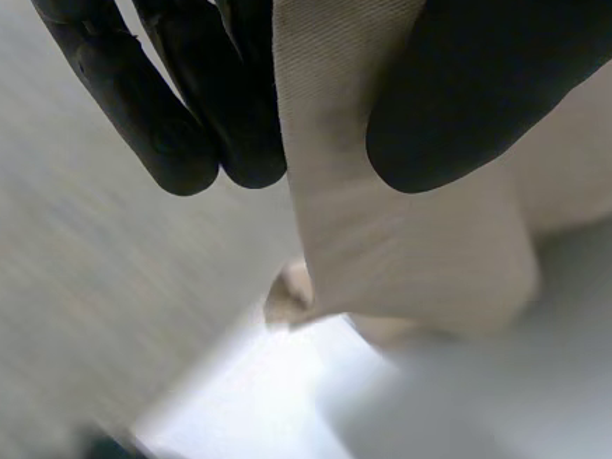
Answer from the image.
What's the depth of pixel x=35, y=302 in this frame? 58.4 cm
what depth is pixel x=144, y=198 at 60.2 cm
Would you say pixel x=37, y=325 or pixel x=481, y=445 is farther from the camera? Pixel x=37, y=325
